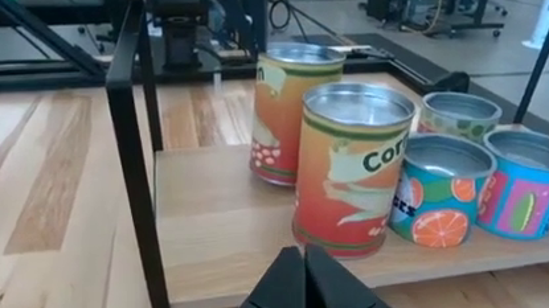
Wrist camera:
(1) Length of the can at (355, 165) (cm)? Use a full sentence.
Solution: The actual length of the can at (355, 165) is close to 11.6 cm.
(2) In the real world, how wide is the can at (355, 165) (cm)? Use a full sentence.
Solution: From the image, the width of the can at (355, 165) is estimated at 6.5 cm.
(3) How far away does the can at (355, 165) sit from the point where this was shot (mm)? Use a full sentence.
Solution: The can at (355, 165) appears at a camera distance of 253 mm.
